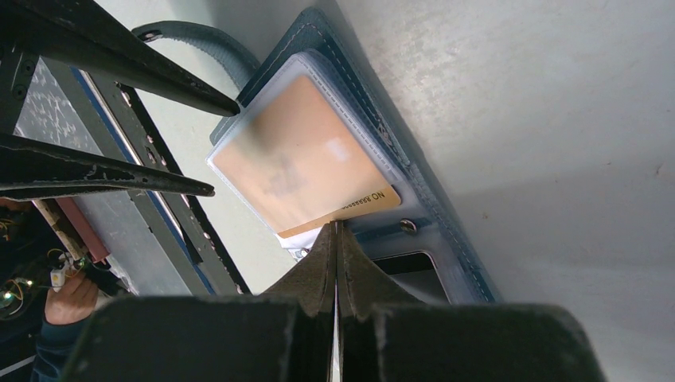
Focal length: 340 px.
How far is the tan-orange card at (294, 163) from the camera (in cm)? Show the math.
Physical size ≈ 4.7 cm
Opposite edges: (257, 115), (332, 211)
Size in the image = √((332 - 257)² + (211 - 115)²) = 122 px
Depth = focal length · physical size / size in the image = 340 · 4.7 / 122 = 13.1 cm
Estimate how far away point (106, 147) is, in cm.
30.3
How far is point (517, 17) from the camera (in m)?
0.077
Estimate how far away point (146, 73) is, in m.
0.111
